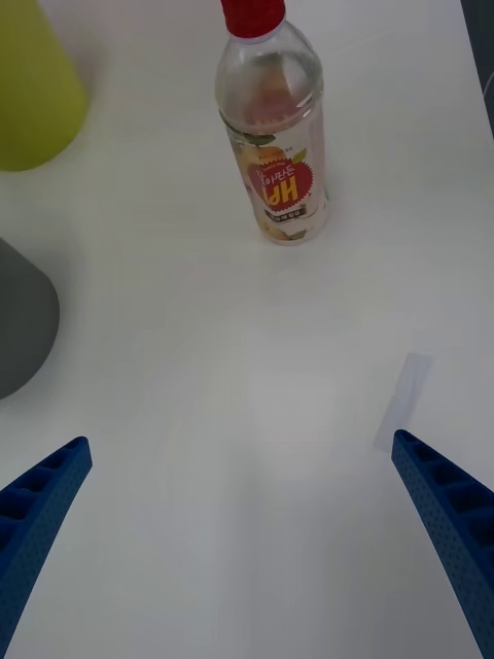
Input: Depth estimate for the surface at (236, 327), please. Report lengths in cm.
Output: Around 36.3cm
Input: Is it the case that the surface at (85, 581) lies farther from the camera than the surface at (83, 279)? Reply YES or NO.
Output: NO
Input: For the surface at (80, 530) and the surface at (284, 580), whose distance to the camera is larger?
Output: The surface at (80, 530)
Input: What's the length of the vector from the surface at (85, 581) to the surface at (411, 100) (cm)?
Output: Around 52.8cm
